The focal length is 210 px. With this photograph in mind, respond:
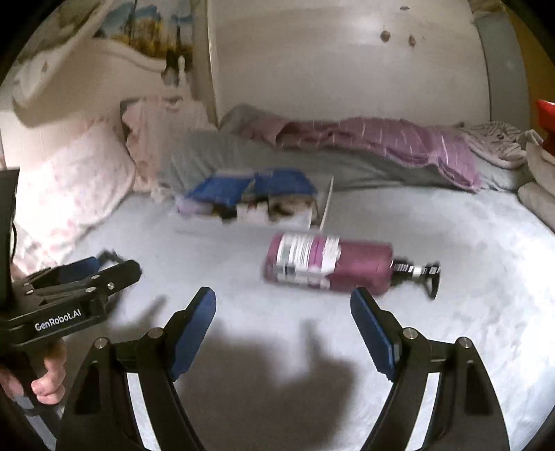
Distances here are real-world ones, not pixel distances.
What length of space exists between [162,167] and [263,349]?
1.856ft

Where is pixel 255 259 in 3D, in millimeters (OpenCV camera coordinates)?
(-36, 36, 282)

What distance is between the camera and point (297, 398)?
12.7cm

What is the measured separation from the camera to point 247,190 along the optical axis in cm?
36.4

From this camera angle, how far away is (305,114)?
109.7cm

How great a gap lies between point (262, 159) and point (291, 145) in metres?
0.072

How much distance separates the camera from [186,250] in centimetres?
31.2

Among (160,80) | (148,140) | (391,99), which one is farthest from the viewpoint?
(391,99)

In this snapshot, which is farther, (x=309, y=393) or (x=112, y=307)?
(x=112, y=307)

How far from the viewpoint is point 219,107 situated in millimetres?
1167

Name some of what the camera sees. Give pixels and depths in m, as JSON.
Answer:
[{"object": "box", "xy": [277, 218], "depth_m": 0.308}]

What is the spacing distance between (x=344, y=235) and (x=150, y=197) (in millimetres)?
584

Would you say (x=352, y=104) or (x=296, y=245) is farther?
(x=352, y=104)

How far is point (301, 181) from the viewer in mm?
367

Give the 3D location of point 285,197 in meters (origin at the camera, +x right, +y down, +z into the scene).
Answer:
(0.005, -0.054, 0.326)

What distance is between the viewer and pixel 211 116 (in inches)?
45.78

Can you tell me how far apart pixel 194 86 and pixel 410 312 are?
1.549 metres

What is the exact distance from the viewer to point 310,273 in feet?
0.689
